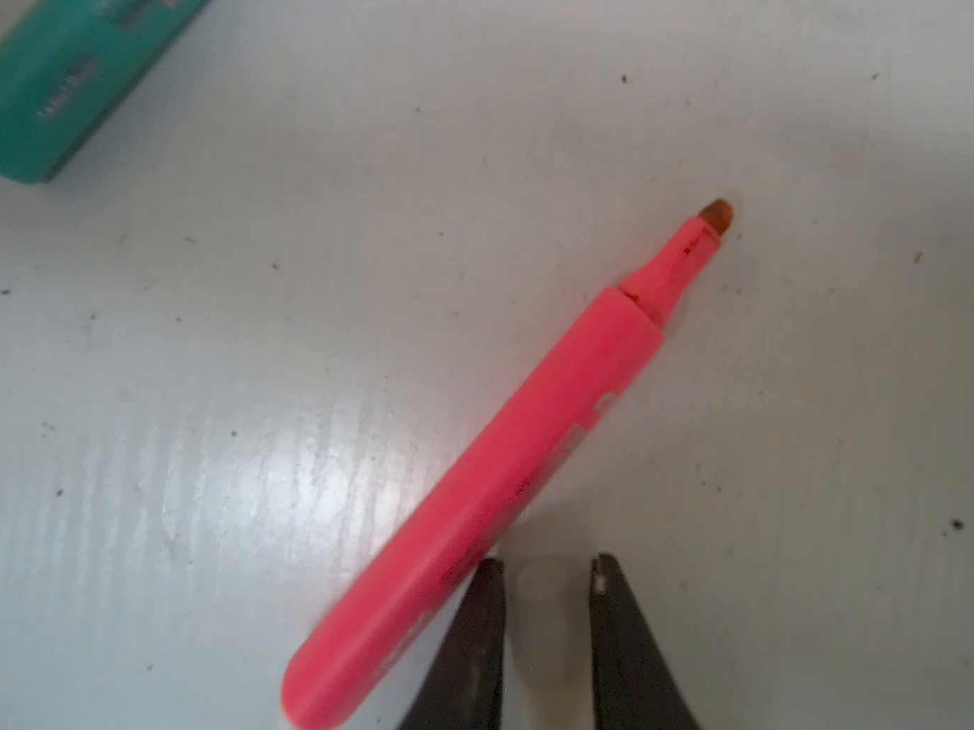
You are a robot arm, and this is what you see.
Query: Numbering them 1 and 2 from the right in this photo, which gets number 1, the teal pen near 97,28 or the pale translucent pen cap near 542,627?
Result: the pale translucent pen cap
Query: A vertical partition drawn in the image halfway between the teal pen near 97,28 and the neon pink pen near 514,460 splits the picture in two. Which part holds the teal pen near 97,28: right or left?
Result: left
Query: Reading the image line by line, starting at the top like a page of text, which of the neon pink pen near 514,460 or the teal pen near 97,28 comes later?
Result: the neon pink pen
